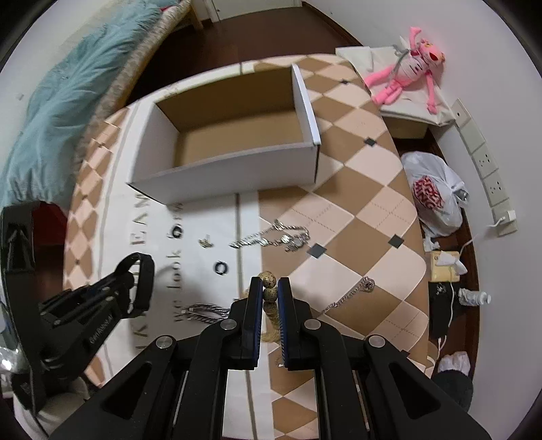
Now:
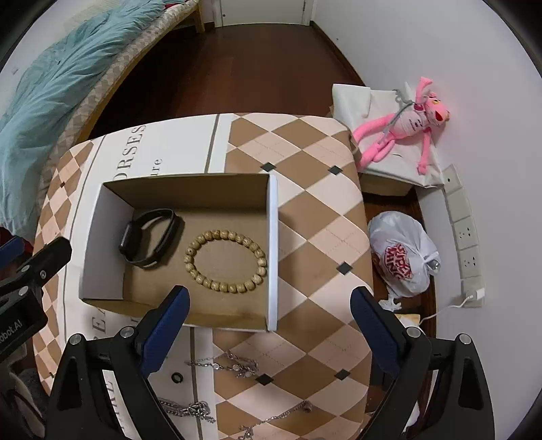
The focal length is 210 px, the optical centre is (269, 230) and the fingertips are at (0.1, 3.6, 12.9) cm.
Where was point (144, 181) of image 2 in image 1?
[188, 92]
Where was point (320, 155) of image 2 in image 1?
[330, 75]
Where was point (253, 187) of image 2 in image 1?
[280, 81]
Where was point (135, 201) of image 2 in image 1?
[180, 120]
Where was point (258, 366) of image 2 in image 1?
[308, 233]
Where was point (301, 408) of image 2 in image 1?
[362, 286]
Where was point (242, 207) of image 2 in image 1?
[273, 109]
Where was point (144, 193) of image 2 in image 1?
[187, 109]
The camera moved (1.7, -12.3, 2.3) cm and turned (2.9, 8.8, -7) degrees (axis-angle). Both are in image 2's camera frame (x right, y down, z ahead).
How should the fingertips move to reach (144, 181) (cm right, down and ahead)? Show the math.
In image 1: (188, 92)
Lens distortion: too large to triangulate
Depth by eye ~ 16.6 cm
Right of the camera ~ -11.7 cm
Down from the camera ~ -4.6 cm
Offset = (right, down, depth) - fingertips = (-11.7, -4.6, 16.6) - (0.1, 3.6, 12.9) = (-11.8, -8.2, 3.7) cm
Between the fingers? no
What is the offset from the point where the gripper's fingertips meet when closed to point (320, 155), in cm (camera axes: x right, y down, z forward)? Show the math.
In image 1: (330, 75)
Lens distortion: too large to triangulate
Depth by eye ~ 25.6 cm
Right of the camera ~ 6.6 cm
Down from the camera ~ -9.7 cm
Offset = (right, down, depth) - fingertips = (6.6, -9.7, 25.6) - (0.1, 3.6, 12.9) = (6.5, -13.3, 12.7) cm
Between the fingers? no
